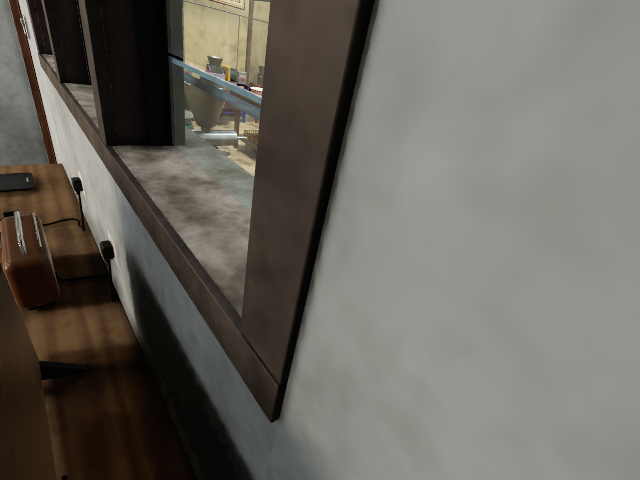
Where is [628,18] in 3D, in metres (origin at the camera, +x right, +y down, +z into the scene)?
(0.069, -0.049, 0.070)

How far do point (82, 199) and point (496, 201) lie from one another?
140.7cm

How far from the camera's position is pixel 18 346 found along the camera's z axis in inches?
18.09

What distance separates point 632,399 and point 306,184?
135 millimetres

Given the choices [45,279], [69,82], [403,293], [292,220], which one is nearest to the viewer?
[403,293]

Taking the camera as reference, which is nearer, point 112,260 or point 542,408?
point 542,408

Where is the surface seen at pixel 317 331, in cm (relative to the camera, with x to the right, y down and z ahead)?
(-0.1, 5.5, 18.9)

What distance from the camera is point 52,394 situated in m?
0.656

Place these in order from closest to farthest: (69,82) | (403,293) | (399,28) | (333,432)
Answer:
(399,28) < (403,293) < (333,432) < (69,82)

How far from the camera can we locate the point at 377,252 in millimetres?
140

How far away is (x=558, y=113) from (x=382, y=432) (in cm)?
15.8

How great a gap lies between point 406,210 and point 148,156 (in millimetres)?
543

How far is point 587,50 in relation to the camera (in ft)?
0.251

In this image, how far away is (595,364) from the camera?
0.088 m

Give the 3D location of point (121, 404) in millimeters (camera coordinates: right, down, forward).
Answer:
(-418, 347, 665)

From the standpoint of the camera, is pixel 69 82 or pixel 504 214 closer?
pixel 504 214

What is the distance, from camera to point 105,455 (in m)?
0.585

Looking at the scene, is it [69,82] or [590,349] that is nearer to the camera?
[590,349]

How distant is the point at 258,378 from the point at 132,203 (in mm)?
360

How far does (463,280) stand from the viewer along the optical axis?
113 mm

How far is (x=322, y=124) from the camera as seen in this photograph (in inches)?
5.49

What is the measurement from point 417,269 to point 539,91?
0.069 m

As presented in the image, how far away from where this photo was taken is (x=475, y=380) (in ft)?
0.384
